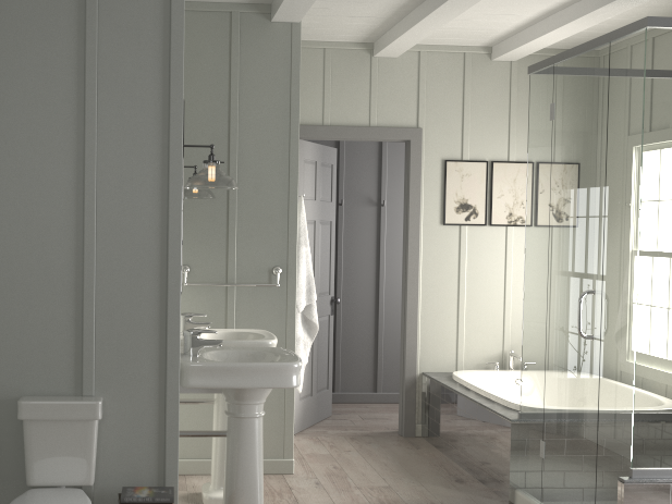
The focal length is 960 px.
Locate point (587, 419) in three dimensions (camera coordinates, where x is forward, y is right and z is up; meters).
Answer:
(4.55, 1.14, -0.77)

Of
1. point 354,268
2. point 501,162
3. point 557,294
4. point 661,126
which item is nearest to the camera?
point 661,126

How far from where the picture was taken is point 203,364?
159 inches

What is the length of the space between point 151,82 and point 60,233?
710 millimetres

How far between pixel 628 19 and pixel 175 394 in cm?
388

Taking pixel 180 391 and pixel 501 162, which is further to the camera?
pixel 501 162

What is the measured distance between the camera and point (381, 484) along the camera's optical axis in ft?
18.4

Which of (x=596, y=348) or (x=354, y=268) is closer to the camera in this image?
(x=596, y=348)

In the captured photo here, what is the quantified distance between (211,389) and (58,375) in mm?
759

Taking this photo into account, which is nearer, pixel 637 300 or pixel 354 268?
pixel 637 300

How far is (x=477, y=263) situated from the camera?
23.1 ft

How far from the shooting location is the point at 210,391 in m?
4.28

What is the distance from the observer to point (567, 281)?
479 cm

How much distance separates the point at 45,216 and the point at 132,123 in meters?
0.51

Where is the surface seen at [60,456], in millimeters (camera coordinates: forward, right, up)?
(3677, -1080, -805)

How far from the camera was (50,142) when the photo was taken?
3.75 metres

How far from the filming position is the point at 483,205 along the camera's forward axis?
701cm

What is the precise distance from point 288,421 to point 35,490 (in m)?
2.29

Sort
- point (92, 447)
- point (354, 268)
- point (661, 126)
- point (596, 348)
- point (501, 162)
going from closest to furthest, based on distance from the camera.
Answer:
1. point (92, 447)
2. point (661, 126)
3. point (596, 348)
4. point (501, 162)
5. point (354, 268)

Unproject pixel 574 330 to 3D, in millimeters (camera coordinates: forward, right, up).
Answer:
(4706, 1119, -373)

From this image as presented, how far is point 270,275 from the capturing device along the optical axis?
5.71m

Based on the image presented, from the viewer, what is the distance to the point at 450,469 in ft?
19.8

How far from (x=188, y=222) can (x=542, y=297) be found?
203 cm
